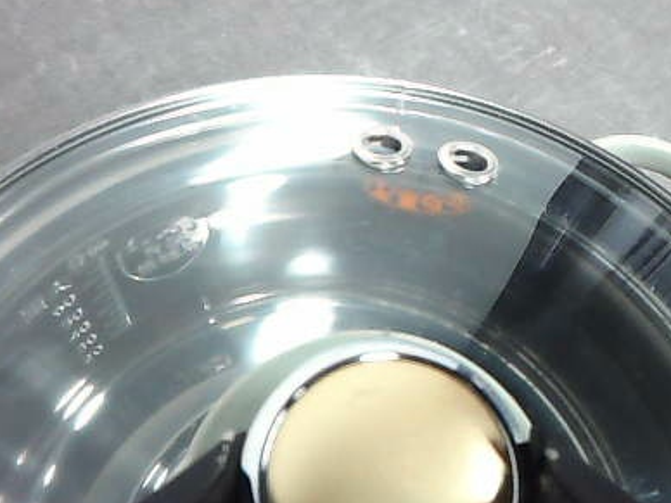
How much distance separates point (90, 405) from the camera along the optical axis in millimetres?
240

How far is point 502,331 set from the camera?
0.27 meters

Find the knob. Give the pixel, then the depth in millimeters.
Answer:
[384, 481], 112 millimeters

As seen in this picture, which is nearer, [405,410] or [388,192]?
[405,410]

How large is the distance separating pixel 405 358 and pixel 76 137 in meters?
0.13

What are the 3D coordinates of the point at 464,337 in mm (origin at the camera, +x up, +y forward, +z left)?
(-31, 275, -46)

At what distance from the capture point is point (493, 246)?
0.24m

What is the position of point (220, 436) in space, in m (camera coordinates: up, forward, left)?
(-0.035, 0.147, 0.021)

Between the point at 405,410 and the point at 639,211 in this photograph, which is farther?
the point at 639,211

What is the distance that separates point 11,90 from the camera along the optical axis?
38.9cm

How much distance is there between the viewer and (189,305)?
24.6 centimetres

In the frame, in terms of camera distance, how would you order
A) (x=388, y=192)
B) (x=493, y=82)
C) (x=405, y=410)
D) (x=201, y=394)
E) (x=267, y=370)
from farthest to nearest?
(x=493, y=82)
(x=201, y=394)
(x=388, y=192)
(x=267, y=370)
(x=405, y=410)

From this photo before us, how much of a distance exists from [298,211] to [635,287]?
10.1 cm

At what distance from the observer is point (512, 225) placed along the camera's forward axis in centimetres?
23.0

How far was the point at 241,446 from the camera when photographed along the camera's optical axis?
12.6 centimetres

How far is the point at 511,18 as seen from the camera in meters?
0.43

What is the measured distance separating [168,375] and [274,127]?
9.0 centimetres

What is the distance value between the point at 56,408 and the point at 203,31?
24.3 centimetres
